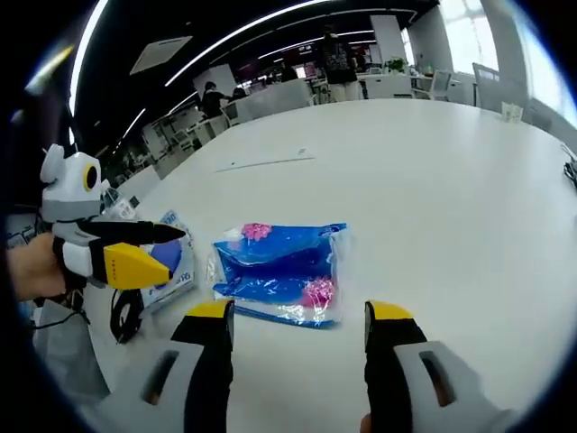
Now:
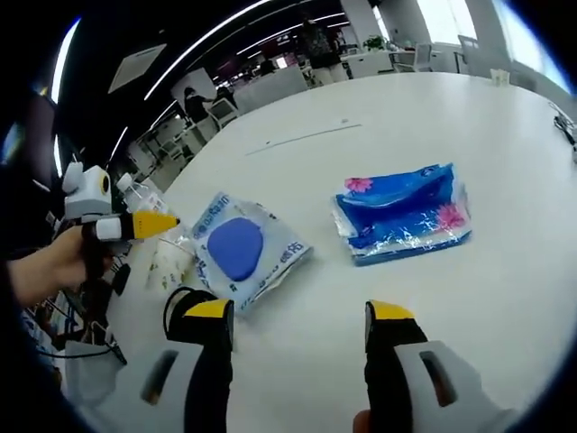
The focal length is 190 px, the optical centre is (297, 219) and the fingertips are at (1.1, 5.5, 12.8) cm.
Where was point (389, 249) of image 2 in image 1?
[243, 305]
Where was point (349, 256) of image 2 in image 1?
[212, 298]
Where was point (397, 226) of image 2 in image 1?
[262, 286]
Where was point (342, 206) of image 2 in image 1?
[219, 252]
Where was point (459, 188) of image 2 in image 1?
[341, 264]
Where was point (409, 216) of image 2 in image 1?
[285, 278]
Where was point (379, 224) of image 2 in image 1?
[246, 278]
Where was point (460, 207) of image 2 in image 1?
[335, 285]
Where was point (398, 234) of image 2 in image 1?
[258, 295]
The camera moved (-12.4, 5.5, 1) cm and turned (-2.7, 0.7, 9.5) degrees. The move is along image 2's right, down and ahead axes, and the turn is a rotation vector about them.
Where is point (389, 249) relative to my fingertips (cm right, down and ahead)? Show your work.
Match in image 1: (243, 305)
Lens distortion: too large to triangulate
Depth by eye ≈ 15.8 cm
Right of the camera ≈ 8.4 cm
Down from the camera ≈ 2.7 cm
From the fingertips = (right, down, depth) - fingertips = (8.4, 2.7, 15.8) - (1.1, 5.5, 12.8) = (7.3, -2.8, 3.0) cm
Between the fingers? no
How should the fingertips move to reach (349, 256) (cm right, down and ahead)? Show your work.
Match in image 1: (212, 298)
Lens distortion: too large to triangulate
Depth by eye ≈ 17.8 cm
Right of the camera ≈ 5.1 cm
Down from the camera ≈ 3.6 cm
From the fingertips = (right, down, depth) - fingertips = (5.1, 3.6, 17.8) - (1.1, 5.5, 12.8) = (4.0, -1.9, 5.0) cm
Between the fingers? no
